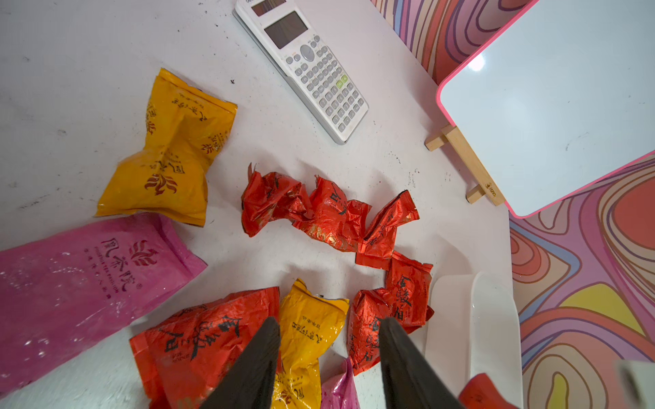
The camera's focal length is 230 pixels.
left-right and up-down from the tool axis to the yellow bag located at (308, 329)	1.6 cm to the left, then 8.2 cm down
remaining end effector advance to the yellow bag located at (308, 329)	5.9 cm
